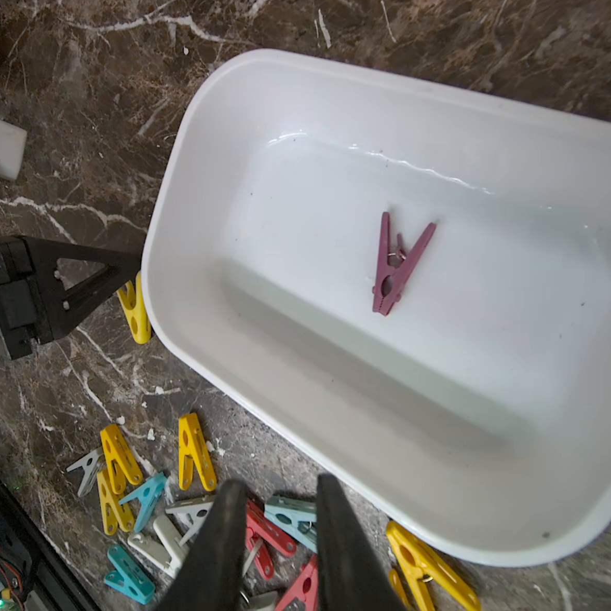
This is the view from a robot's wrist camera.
Along the approach direction, how far is the yellow clothespin at (420, 562) past the fingertips in cm? Number only.
=> 5.3
Should the gripper go up or down in the onboard camera view so it's aimed squarely at the yellow clothespin at (420, 562)?
=> down
you're the gripper. is the bright teal clothespin at (147, 492) less than 50 cm from your fingertips? Write 1 for yes and 0 for no.
=> 1
The yellow clothespin at (420, 562) sideways from the fingers: how far in cm? Number only. Use signs: + is right.
=> +8.0
gap between jaw tips and the shallow white plastic box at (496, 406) in cm? Number only.
=> 15.0
Relative to the gripper, how far over to the left or right is the orange-yellow clothespin at (130, 294) in cm? Number only. Count right as positive.
=> -12.9
With 38 cm more along my pointing direction, would I still be short of the orange-yellow clothespin at (130, 294)? Write 1 for yes and 0 for no.
=> 0
